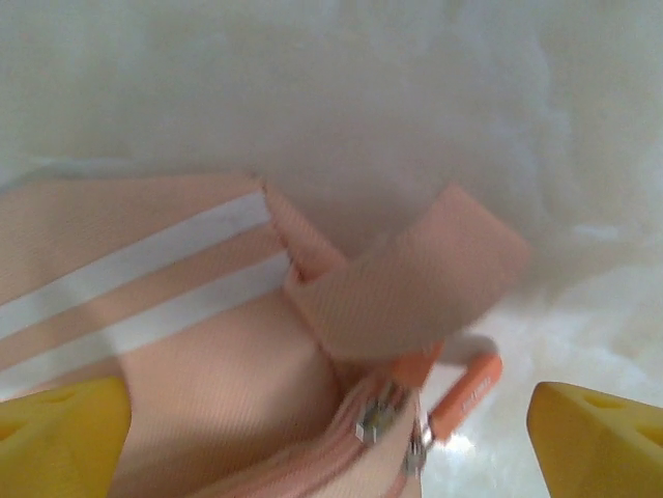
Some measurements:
Operator: The pouch at (155, 342): left or right of the hand? Tell me briefly.
Robot: Looks like left.
Operator: In this wrist-cam shot, should you move up or down to point straight at the pouch at (155, 342)? Tell me briefly.
Robot: I'd say up.
